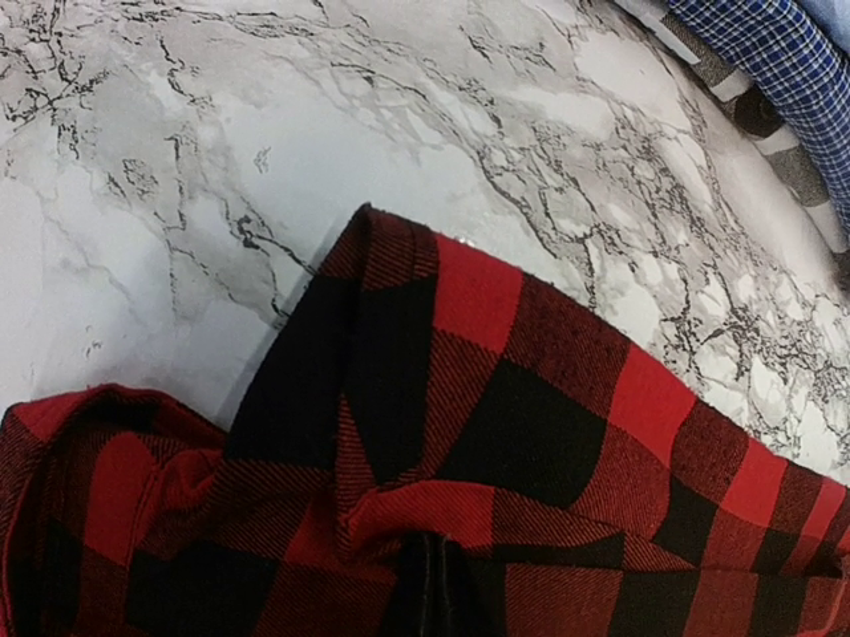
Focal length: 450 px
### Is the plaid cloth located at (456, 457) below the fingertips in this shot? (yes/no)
No

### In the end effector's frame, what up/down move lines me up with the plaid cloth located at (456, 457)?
Up by 2.3 cm

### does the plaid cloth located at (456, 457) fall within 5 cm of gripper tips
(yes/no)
Yes

